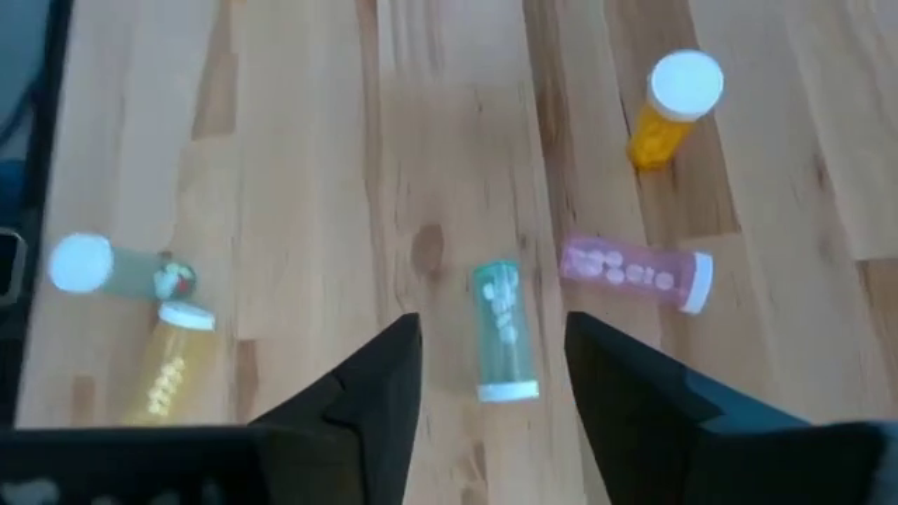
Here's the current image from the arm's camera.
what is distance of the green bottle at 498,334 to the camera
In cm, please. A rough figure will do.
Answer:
Close to 22 centimetres.
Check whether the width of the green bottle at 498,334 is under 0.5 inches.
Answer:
No
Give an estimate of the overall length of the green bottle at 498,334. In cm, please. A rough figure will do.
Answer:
About 7 centimetres.
